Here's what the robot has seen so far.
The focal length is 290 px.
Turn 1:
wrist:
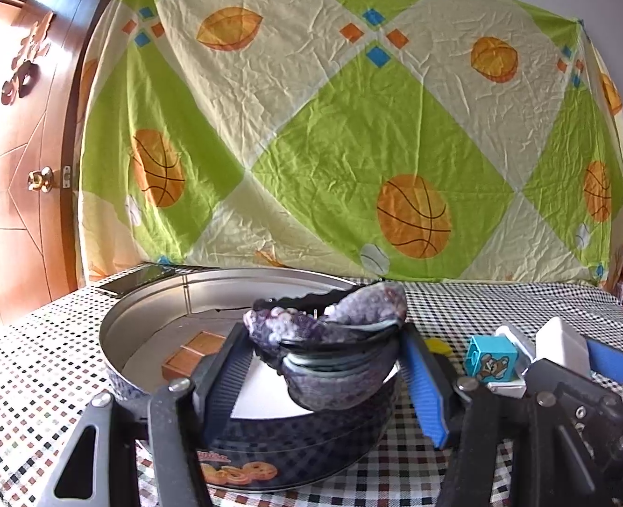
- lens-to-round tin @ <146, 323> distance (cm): 26.7
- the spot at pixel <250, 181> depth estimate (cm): 52.0
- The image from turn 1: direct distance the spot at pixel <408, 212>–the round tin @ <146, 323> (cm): 45.6
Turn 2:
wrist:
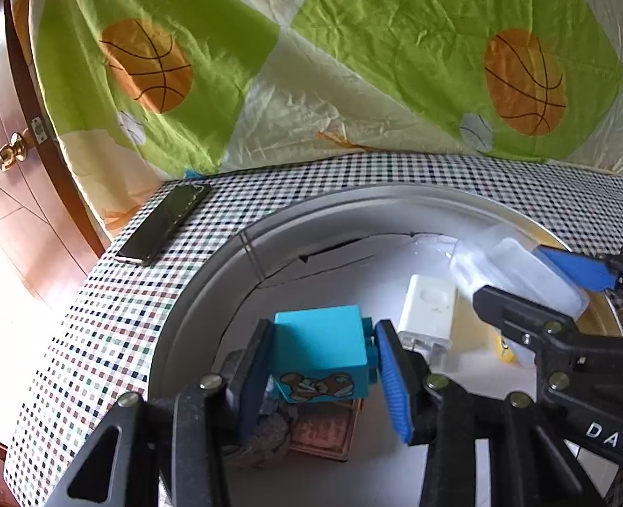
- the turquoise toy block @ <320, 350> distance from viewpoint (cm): 10.7
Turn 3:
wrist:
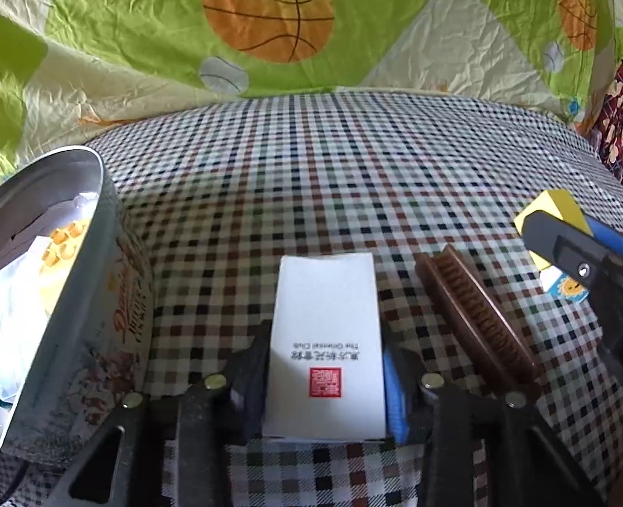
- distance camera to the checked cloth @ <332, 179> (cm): 21.4
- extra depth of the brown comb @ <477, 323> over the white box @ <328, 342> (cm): 2.1
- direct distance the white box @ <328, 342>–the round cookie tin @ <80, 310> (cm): 9.2
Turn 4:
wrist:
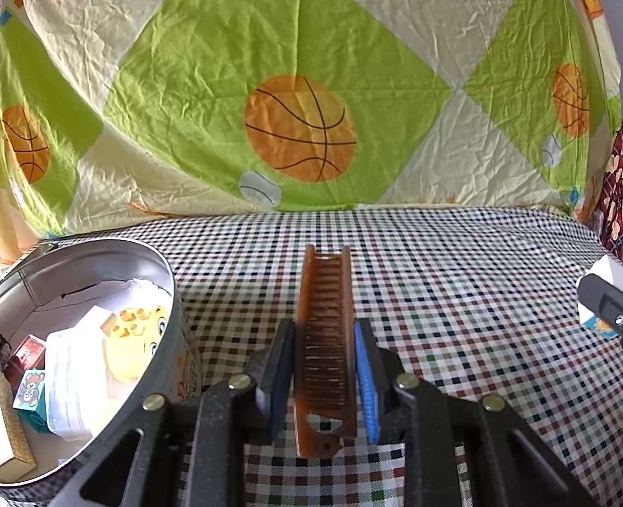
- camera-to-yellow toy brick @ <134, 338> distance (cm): 15.3
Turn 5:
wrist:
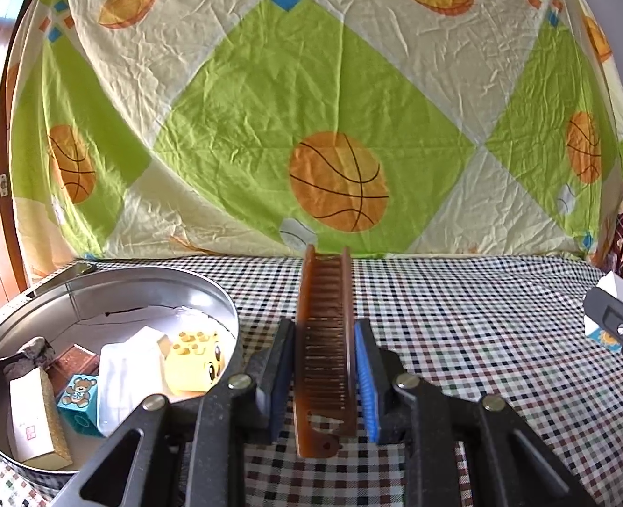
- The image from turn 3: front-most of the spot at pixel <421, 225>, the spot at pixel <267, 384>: spot at pixel <267, 384>
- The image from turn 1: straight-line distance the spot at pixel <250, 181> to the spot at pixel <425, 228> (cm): 34.3
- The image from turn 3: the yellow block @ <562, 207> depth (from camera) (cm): 8.5
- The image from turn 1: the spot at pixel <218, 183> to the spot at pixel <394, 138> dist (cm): 33.9
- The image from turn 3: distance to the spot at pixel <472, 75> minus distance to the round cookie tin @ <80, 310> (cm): 25.3
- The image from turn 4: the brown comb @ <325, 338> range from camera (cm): 11.4
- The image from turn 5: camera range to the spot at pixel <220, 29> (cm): 32.4
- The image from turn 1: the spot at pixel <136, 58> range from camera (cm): 43.7
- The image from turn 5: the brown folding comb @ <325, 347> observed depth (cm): 11.2
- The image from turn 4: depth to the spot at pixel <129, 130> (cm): 33.8
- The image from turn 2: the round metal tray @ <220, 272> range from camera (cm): 18.8
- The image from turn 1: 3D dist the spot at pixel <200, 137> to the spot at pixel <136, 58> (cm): 28.2
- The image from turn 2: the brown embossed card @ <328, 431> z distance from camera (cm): 12.9
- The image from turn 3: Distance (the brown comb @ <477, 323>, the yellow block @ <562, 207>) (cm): 6.9
